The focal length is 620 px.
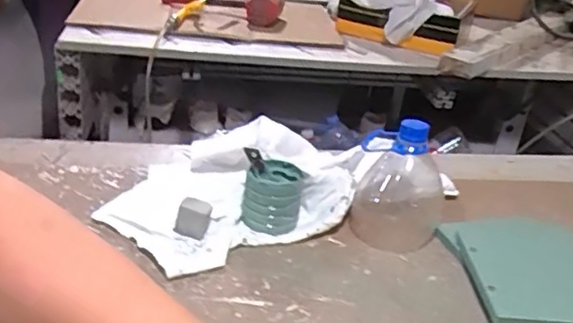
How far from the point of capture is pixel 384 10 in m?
1.573

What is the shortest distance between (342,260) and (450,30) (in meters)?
0.999

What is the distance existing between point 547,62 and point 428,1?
0.331m

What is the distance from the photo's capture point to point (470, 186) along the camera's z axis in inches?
33.88

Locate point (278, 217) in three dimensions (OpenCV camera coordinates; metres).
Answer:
(-0.009, 0.063, 0.692)

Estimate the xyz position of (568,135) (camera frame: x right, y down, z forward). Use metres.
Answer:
(0.761, -0.070, 1.693)

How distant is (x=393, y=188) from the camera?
0.783 metres

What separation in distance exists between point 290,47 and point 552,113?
86.8cm

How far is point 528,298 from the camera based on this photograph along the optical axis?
2.207 feet

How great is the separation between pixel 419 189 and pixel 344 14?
3.266 ft

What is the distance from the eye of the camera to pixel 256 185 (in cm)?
68.3

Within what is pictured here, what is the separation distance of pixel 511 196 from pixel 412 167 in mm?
168

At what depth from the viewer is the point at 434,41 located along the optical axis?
154.4 centimetres

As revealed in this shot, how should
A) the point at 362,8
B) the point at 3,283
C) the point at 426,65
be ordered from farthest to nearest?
the point at 362,8 → the point at 426,65 → the point at 3,283

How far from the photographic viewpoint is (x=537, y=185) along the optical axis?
2.883 ft

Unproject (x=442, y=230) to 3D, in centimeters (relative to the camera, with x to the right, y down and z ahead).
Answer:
(18.2, 8.1, 72.6)

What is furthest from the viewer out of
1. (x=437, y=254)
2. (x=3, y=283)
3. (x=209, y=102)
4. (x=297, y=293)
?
(x=209, y=102)

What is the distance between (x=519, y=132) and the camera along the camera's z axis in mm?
1944

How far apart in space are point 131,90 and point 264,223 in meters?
1.404

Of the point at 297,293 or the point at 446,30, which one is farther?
the point at 446,30

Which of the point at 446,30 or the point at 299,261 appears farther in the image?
the point at 446,30

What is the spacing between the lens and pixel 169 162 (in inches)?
33.86

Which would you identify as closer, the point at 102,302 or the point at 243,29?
the point at 102,302
